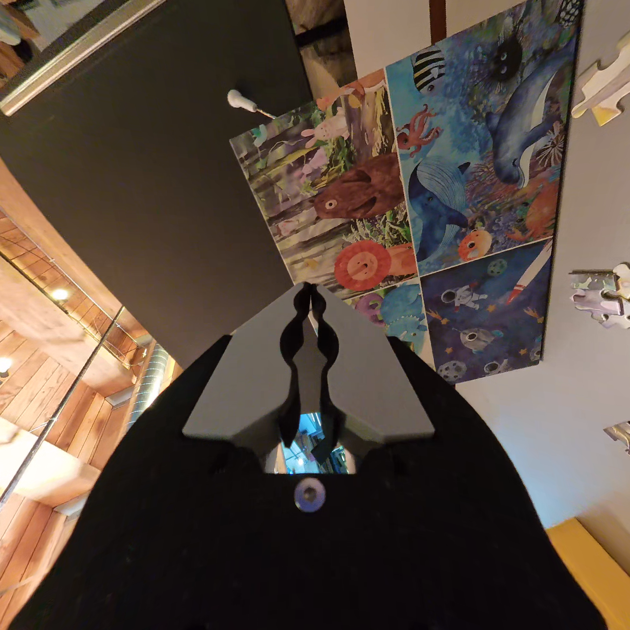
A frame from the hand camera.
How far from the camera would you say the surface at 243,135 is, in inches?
approximately 7.2 in
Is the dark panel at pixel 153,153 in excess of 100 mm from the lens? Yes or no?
yes
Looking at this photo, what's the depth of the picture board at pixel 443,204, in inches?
approximately 8.2 in
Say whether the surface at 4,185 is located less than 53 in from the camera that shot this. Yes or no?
no
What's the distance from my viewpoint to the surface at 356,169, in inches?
approximately 7.7 in
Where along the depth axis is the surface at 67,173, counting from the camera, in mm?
approximately 243 mm
